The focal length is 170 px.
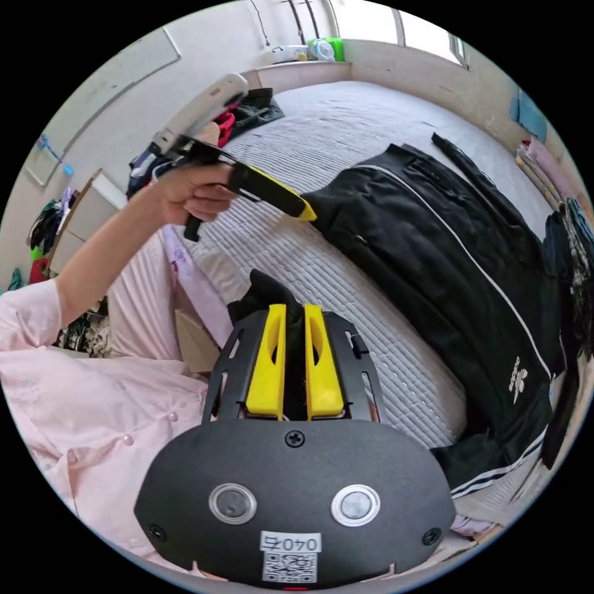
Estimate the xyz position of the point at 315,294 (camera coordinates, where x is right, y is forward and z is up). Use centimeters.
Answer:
(2.1, 20.5, 1.3)

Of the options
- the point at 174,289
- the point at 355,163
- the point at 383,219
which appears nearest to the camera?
the point at 383,219

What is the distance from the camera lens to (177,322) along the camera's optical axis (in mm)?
402

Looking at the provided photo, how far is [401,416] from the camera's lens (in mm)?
153

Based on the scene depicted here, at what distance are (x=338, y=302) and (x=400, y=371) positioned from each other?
0.353ft

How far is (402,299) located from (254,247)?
20.8 cm

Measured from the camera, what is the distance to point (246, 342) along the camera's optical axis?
85 mm

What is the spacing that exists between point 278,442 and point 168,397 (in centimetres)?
27.8

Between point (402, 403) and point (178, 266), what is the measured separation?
0.400m

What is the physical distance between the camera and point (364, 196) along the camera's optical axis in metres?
0.218

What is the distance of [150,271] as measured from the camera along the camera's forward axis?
276 mm

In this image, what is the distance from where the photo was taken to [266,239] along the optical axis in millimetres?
238

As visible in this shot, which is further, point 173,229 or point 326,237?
point 173,229

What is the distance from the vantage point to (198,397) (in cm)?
25.5

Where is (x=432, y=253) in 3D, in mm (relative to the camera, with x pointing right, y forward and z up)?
(179, 184, 69)

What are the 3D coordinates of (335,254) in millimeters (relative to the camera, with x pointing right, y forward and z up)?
(49, 215, 65)

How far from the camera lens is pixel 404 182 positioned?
0.731ft

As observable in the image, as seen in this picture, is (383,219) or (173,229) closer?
(383,219)

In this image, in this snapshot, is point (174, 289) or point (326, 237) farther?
point (174, 289)

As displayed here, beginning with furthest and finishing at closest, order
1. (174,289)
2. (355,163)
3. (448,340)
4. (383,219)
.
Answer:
(174,289)
(355,163)
(383,219)
(448,340)

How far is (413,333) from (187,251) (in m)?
0.372

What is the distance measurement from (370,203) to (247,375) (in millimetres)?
262

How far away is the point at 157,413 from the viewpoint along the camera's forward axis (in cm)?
16.6
